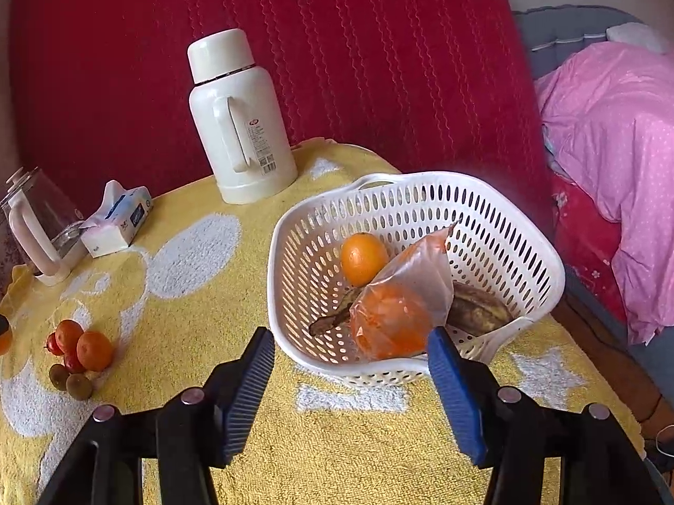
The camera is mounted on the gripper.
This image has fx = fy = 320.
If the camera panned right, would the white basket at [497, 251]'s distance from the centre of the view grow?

no

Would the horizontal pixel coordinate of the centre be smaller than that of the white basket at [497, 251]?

yes

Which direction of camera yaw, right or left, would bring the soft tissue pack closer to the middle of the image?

left

